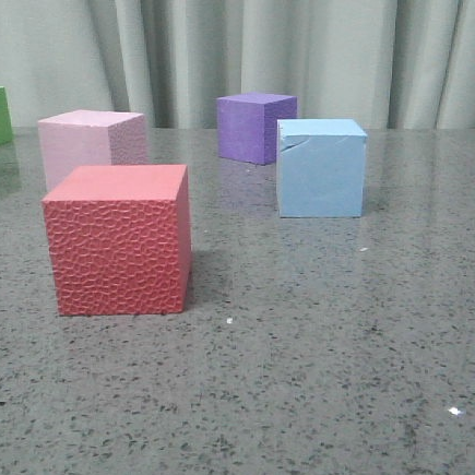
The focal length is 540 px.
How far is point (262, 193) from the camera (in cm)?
54.3
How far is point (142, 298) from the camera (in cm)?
26.1
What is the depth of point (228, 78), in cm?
77.8
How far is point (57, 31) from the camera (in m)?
0.65
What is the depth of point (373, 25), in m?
0.65
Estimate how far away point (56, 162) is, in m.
0.43
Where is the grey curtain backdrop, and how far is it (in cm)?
(413, 64), 68.6 cm
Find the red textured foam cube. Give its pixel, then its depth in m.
(117, 236), 0.249 m
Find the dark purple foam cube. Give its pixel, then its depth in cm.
(246, 123), 52.3 cm
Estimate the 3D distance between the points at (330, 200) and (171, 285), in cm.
16.6
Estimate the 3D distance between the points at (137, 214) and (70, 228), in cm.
3.1
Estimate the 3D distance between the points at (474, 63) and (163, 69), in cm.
41.7
